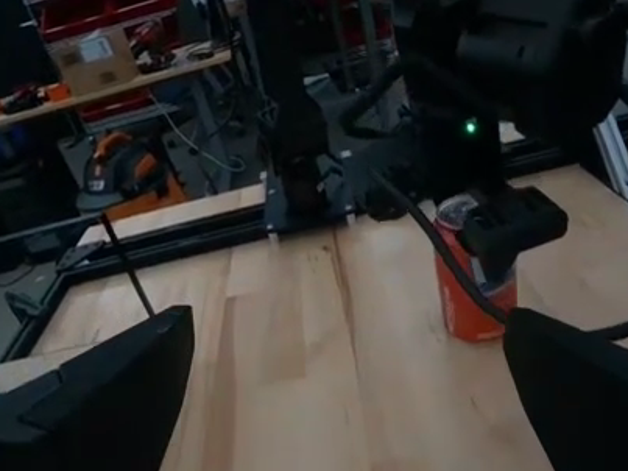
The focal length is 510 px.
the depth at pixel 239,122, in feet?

approximately 11.8ft

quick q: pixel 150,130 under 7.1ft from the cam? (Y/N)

N

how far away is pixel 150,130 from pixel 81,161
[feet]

approximately 1.6ft

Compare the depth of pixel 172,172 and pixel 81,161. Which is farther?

pixel 81,161

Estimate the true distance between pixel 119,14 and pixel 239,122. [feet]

approximately 3.5ft

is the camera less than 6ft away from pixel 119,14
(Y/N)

N

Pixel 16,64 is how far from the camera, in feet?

approximately 12.8ft

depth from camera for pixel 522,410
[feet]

approximately 1.3ft

